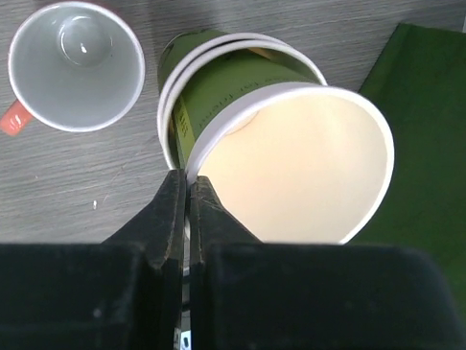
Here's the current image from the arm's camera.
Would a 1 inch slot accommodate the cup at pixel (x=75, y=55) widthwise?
No
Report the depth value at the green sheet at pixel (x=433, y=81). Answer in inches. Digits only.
10.5
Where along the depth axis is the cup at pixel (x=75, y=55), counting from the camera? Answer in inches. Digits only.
10.5
